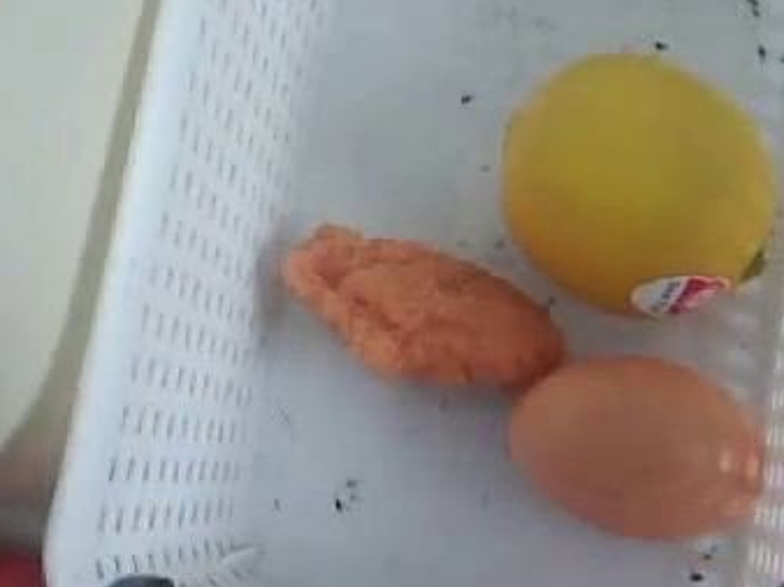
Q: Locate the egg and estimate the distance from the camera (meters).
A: (636, 444), 0.253 meters
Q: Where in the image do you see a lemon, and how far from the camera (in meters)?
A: (639, 179), 0.246 meters
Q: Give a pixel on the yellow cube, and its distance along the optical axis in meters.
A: This image doesn't seem to have a yellow cube in it.
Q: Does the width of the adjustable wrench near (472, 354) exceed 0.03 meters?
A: No adjustable wrench in view, so I can't say.
